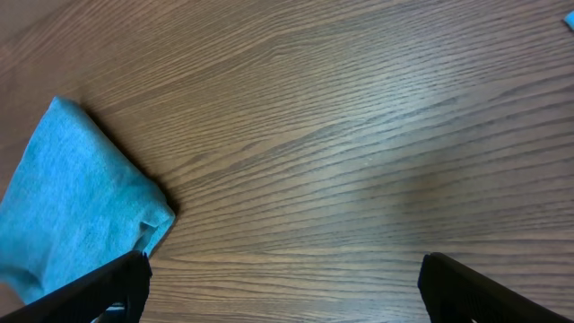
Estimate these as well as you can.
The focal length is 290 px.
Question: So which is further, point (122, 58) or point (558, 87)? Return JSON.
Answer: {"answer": "point (122, 58)"}

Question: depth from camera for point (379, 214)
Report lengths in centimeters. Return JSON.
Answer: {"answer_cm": 27.1}

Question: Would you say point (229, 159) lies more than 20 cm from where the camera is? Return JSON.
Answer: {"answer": true}

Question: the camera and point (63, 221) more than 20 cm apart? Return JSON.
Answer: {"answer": true}

